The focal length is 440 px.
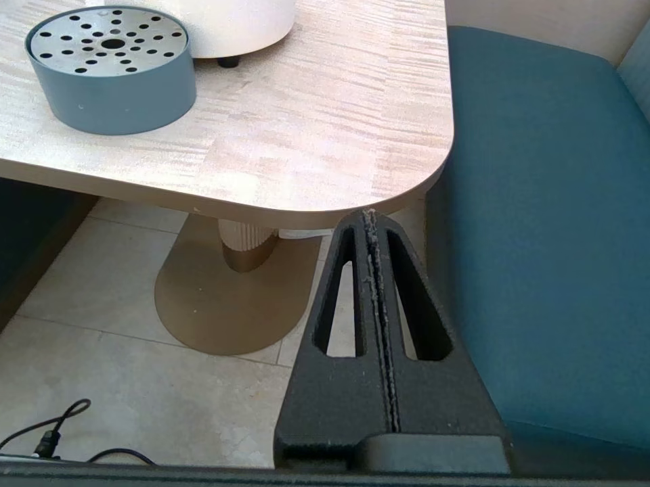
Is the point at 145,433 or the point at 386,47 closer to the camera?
the point at 386,47

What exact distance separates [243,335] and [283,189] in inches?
30.43

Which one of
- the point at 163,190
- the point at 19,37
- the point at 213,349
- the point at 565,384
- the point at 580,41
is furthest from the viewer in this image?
the point at 580,41

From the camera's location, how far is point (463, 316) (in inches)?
26.56

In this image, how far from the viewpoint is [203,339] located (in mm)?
1011

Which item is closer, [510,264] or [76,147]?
[76,147]

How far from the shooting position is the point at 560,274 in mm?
716

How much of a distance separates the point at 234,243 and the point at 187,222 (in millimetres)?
233

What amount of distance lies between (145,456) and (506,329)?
2.380ft

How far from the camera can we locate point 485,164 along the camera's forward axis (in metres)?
0.883

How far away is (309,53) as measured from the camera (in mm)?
461

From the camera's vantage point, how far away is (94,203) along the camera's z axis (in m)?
1.227

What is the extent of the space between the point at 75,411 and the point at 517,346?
85.7cm

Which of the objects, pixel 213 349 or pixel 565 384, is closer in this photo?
pixel 565 384

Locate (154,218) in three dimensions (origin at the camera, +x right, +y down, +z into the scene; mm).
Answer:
(-484, -69, 1224)

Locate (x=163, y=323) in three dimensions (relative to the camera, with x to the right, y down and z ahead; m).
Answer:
(-0.386, 0.191, 1.027)

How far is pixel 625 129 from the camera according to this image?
1022 millimetres

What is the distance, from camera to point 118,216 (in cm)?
121.7

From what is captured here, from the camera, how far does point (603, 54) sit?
50.10 inches

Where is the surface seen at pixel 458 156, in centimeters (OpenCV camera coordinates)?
(27.5, -17.9, 89.4)

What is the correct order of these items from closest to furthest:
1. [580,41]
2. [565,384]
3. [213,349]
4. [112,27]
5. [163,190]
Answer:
[163,190] → [112,27] → [565,384] → [213,349] → [580,41]

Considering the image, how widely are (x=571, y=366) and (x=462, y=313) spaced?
165 mm

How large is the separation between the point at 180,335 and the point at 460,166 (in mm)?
727
